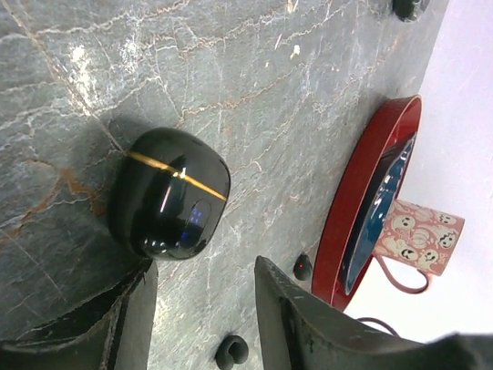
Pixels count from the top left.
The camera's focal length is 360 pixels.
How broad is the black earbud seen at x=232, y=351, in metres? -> Around 0.025 m.
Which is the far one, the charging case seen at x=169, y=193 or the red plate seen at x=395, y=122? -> The red plate.
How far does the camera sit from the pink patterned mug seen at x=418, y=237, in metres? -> Around 0.478 m.
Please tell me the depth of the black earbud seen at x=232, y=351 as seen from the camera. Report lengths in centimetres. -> Around 25.4 cm.
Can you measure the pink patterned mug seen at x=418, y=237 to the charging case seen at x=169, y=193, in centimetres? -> Around 47.3 cm.
